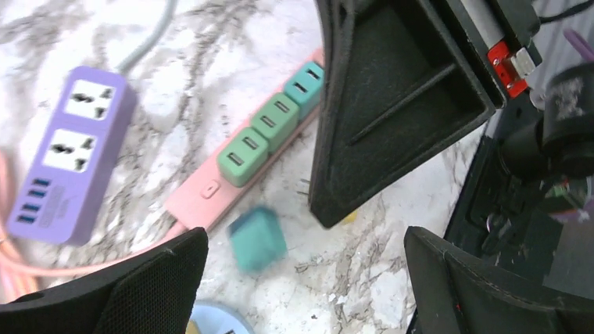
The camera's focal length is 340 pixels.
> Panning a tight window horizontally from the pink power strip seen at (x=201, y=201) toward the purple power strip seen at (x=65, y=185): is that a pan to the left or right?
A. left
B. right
A. left
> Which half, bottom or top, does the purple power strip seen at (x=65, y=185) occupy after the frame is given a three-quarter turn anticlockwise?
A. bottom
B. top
B. top
